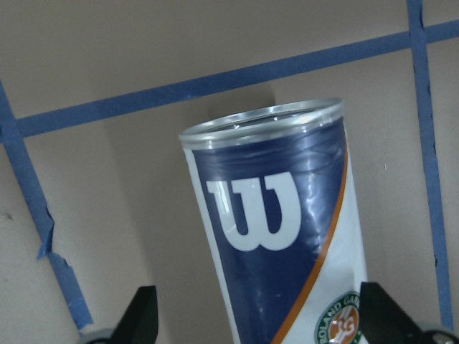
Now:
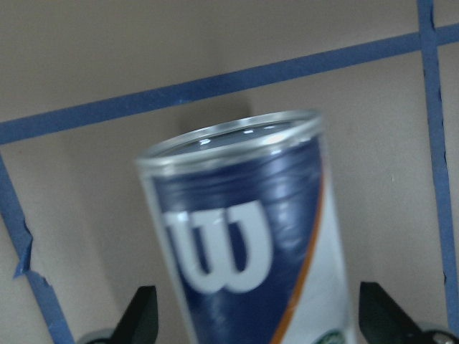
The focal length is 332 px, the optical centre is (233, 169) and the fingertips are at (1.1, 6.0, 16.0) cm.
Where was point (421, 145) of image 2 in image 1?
[412, 137]
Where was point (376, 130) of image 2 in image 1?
[369, 122]
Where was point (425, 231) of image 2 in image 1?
[417, 217]
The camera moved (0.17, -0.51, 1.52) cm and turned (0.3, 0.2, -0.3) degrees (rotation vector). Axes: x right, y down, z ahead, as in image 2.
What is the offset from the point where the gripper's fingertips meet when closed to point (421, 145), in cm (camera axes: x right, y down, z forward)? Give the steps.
In image 1: (412, 137)
Lens distortion: small, but the parallax is too slight for a reliable depth
Estimated depth ≈ 19.6 cm
Right of the camera = (x - centre x) · depth / focal length = (421 - 233) · 19.6 / 332 = 11.1 cm
Down from the camera = (y - centre y) · depth / focal length = (145 - 169) · 19.6 / 332 = -1.4 cm
Offset = (right, down, depth) - fingertips = (11.1, -1.4, 19.6) - (1.1, 6.0, 16.0) = (10.0, -7.4, 3.6) cm
Would the fingertips close on that exact spot? no
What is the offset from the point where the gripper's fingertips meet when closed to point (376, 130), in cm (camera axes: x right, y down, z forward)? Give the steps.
In image 1: (369, 122)
Lens distortion: small
Without the rotation = (369, 122) rotated by (-0.3, -0.2, 0.3) degrees = (368, 125)
Shift in x = 368 - 376 = -8 px, too small to triangulate
Estimated depth ≈ 18.9 cm
Right of the camera = (x - centre x) · depth / focal length = (376 - 233) · 18.9 / 332 = 8.1 cm
Down from the camera = (y - centre y) · depth / focal length = (130 - 169) · 18.9 / 332 = -2.2 cm
Offset = (right, down, depth) - fingertips = (8.1, -2.2, 18.9) - (1.1, 6.0, 16.0) = (7.0, -8.2, 2.9) cm
Would the fingertips close on that exact spot? no
